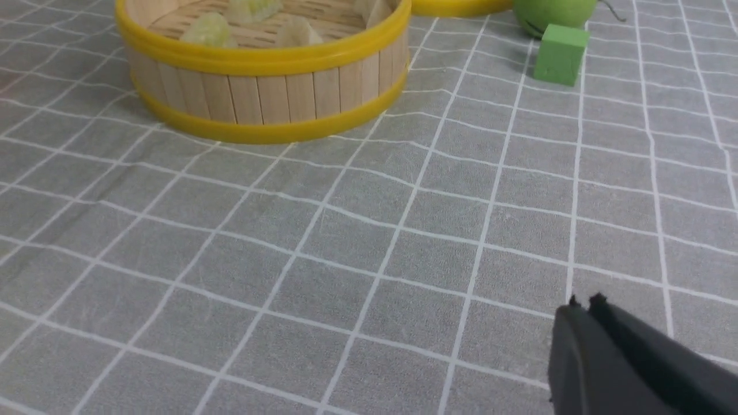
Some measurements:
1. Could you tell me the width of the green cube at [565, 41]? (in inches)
Around 1.4 in across.
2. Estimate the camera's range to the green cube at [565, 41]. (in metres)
0.419 m or so.
